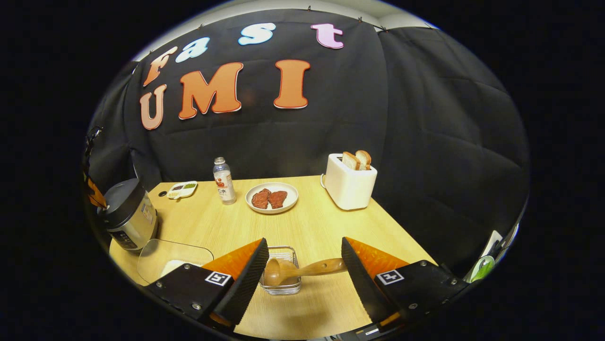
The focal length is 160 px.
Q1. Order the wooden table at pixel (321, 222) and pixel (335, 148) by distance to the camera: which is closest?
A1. the wooden table at pixel (321, 222)

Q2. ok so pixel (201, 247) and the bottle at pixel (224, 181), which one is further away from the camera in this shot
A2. the bottle at pixel (224, 181)

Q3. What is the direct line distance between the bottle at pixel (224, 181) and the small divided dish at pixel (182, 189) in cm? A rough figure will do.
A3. about 38 cm

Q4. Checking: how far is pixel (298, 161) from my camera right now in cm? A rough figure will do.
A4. about 79 cm

